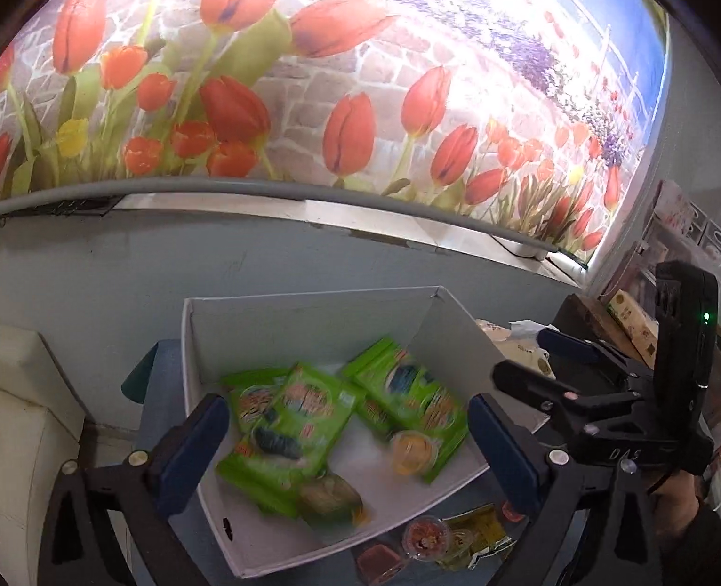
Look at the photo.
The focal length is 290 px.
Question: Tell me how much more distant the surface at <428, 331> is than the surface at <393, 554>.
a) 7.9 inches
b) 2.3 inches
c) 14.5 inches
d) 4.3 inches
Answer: a

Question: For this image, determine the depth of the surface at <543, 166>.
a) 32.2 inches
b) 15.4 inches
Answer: b

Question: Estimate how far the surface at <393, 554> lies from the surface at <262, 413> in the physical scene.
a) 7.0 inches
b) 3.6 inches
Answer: a

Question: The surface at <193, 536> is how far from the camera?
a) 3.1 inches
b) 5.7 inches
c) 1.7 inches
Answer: b

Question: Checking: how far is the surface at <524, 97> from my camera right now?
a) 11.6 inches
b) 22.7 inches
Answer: a

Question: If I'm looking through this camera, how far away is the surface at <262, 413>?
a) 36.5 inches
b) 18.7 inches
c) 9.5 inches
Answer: c

